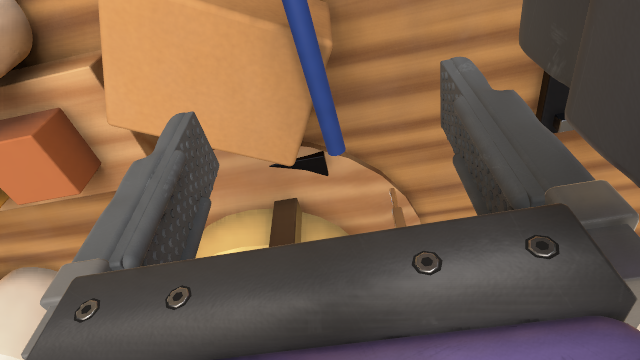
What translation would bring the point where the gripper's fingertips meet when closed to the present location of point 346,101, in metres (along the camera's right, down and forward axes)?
(0.029, -0.060, 0.257)

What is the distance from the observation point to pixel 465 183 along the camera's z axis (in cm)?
12.0

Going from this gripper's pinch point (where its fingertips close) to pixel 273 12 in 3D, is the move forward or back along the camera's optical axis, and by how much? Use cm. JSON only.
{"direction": "forward", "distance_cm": 12.5}

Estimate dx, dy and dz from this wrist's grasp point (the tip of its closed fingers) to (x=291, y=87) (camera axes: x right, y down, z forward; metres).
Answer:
(-0.022, -0.046, 0.137)

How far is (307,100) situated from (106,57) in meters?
0.149

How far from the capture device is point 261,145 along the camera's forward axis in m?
0.323

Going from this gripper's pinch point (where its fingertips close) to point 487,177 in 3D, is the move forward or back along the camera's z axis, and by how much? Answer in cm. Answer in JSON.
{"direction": "back", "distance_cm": 4.6}

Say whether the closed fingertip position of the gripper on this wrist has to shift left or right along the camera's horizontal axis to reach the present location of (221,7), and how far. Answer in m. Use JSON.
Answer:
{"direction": "left", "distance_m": 0.066}

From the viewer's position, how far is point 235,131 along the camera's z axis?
1.030ft

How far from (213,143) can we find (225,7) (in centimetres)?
11.2

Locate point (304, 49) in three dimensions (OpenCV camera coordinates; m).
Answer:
(-0.010, -0.088, 0.254)

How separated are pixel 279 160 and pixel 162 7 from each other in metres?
0.146

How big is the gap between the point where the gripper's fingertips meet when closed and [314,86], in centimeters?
12.7

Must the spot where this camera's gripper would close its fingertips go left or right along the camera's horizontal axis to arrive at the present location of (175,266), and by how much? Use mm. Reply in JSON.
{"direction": "left", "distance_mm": 28}

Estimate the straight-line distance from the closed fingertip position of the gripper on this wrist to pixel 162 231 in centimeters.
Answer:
7.3

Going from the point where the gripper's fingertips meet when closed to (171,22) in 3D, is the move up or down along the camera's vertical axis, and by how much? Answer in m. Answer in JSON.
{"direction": "up", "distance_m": 0.082}

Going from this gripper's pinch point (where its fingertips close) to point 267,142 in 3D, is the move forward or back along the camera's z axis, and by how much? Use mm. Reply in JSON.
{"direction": "forward", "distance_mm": 170}

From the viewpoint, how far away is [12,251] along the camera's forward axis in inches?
22.26

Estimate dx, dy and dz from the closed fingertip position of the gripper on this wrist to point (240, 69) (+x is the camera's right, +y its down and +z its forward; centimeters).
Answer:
(-5.9, -5.7, 12.7)

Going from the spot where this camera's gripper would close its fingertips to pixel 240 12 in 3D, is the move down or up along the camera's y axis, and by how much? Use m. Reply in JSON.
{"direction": "up", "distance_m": 0.089}
